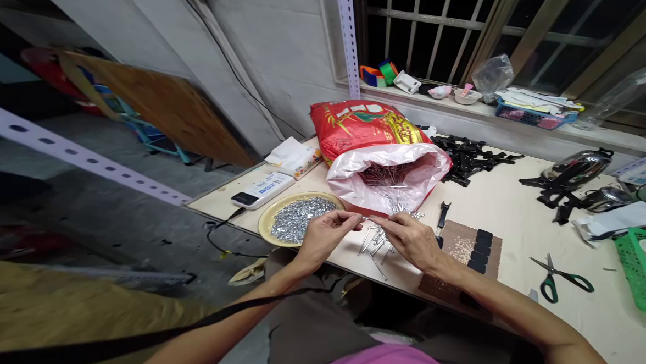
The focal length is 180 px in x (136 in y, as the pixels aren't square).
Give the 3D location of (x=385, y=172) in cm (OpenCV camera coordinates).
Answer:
(18.8, -4.1, 53.8)

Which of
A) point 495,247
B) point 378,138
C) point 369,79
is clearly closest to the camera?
point 495,247

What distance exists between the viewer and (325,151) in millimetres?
478

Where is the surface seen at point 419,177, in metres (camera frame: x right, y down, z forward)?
(0.262, -0.021, 0.456)

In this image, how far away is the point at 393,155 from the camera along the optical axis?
0.410 metres

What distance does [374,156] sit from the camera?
0.404 m

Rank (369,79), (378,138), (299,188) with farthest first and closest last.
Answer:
(369,79) > (299,188) > (378,138)

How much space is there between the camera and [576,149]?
389 mm

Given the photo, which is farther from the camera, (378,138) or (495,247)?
(378,138)

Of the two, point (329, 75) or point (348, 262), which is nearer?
point (348, 262)

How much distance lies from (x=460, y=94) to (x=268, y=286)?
95.4 cm

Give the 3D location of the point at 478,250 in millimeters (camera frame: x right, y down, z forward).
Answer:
(339, 214, 304)

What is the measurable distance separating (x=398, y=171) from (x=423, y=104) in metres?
0.464

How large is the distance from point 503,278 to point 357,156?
0.490 m

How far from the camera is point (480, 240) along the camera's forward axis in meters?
0.319

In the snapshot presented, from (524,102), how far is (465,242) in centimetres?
67.4

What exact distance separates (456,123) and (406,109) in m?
0.248

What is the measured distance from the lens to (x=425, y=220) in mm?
410

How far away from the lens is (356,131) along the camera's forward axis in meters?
0.503

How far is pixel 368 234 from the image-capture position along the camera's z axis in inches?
16.66

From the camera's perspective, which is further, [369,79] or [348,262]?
[369,79]

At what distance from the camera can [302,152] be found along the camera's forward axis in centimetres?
61.3

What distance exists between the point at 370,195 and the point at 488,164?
1.634 feet
